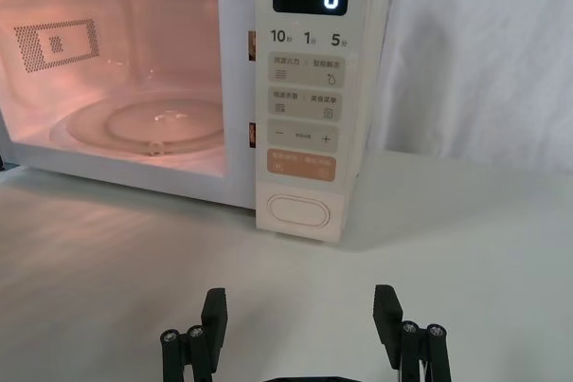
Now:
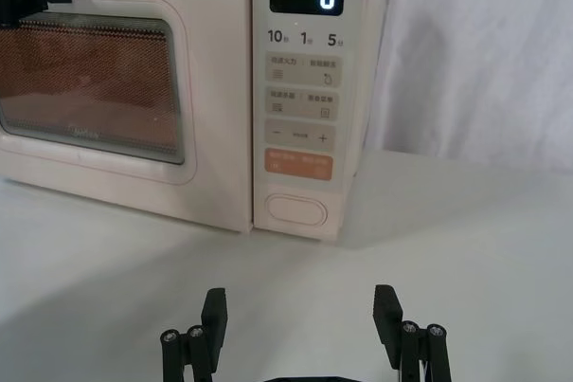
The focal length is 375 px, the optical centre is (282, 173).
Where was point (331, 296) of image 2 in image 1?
[334, 297]
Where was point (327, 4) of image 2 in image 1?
[331, 3]
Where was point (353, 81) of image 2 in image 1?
[357, 82]
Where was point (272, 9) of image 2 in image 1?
[275, 9]
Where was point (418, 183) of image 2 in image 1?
[420, 184]
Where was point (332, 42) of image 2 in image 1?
[336, 42]
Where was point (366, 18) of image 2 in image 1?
[370, 18]
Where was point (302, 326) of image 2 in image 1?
[304, 328]
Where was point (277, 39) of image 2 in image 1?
[281, 39]
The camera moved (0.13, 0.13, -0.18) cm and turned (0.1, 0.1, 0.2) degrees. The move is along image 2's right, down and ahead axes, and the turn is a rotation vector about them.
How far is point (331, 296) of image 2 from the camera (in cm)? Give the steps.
Match in image 1: (334, 297)
Lens distortion: small
Corrected for the turn = (334, 297) rotated by (-0.1, -0.1, -0.2) degrees = (334, 298)
Shift in x = 334 - 331 = 3 px, too small to triangulate
Depth ~ 30.8 cm
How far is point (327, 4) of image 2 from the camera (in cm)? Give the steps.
Match in image 1: (331, 3)
Lens distortion: small
Corrected for the turn = (331, 3) rotated by (-0.1, -0.1, -0.2) degrees = (330, 4)
Shift in x = 330 - 327 = 3 px, too small to triangulate
Depth ~ 25.7 cm
